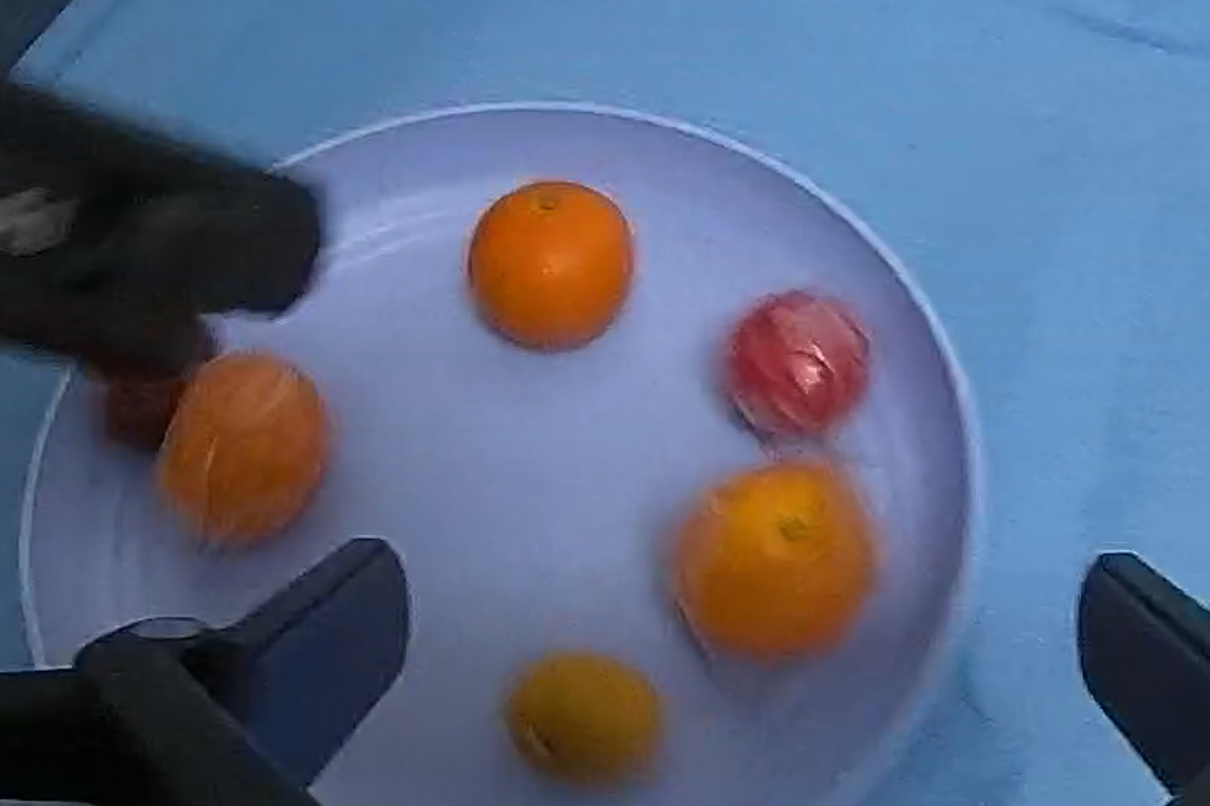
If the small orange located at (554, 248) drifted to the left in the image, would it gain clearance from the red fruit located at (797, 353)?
yes

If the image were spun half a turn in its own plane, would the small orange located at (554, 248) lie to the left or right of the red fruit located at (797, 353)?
right

